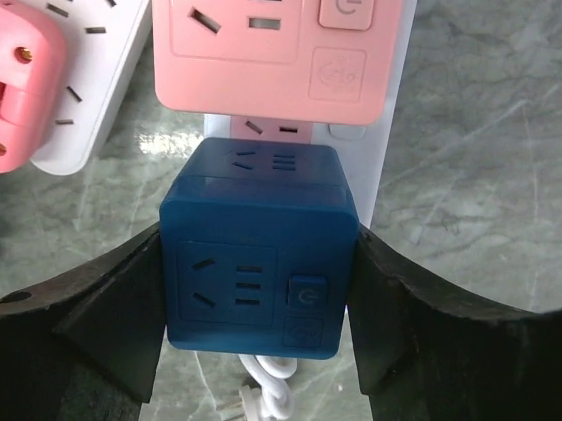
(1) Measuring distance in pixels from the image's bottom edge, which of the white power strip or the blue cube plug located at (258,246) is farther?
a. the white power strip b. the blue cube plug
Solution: a.
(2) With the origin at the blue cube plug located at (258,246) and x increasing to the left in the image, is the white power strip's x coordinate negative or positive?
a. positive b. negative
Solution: b.
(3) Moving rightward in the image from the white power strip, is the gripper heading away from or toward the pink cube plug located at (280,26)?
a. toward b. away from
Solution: b.
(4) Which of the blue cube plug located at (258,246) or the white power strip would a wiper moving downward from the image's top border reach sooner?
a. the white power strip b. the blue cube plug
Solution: a.
